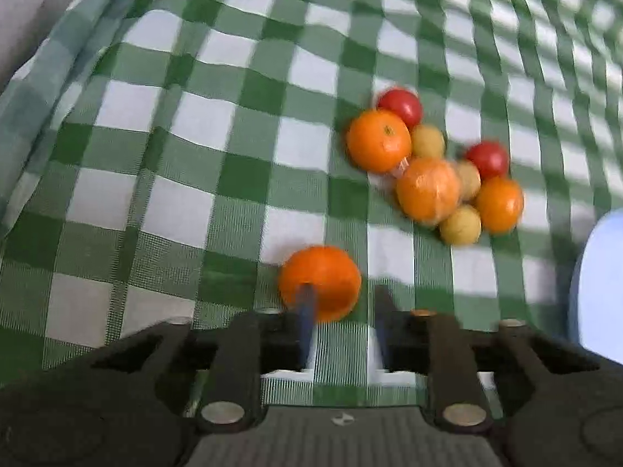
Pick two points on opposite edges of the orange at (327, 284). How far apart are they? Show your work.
Real span: about 3.6 cm
Edge pixels: (284, 263), (357, 299)
Apparent span = sqrt((357 - 284)^2 + (299 - 263)^2) = 81 px
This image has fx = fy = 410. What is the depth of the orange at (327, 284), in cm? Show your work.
Depth = focal length * real span / apparent span = 410 * 3.6 / 81 = 18.2 cm
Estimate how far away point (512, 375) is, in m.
0.077
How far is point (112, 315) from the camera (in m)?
0.161
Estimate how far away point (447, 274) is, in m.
0.244
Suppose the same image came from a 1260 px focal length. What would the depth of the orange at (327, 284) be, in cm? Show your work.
Depth = focal length * real span / apparent span = 1260 * 3.6 / 81 = 56.0 cm
